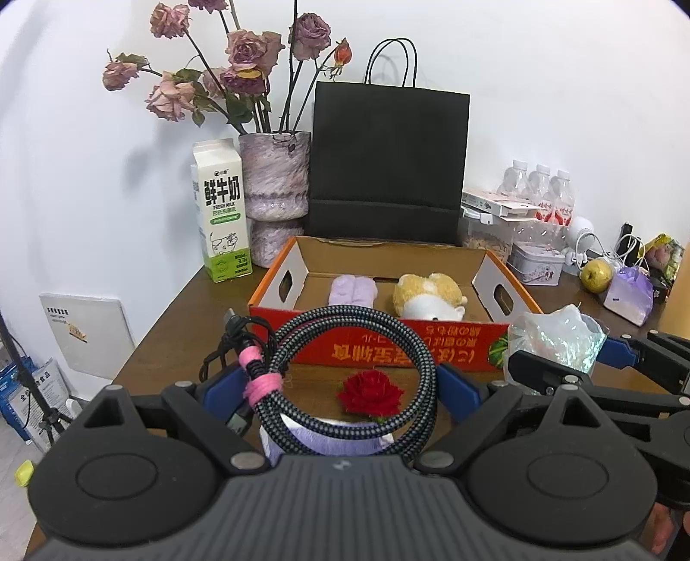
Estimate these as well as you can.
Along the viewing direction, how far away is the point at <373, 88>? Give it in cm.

around 43 cm

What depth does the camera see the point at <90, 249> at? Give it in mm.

around 659 mm

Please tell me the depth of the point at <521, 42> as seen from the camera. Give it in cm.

around 43 cm

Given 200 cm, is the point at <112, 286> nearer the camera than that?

yes

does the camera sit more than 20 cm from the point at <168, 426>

no

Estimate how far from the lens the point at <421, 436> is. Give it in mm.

around 120 mm

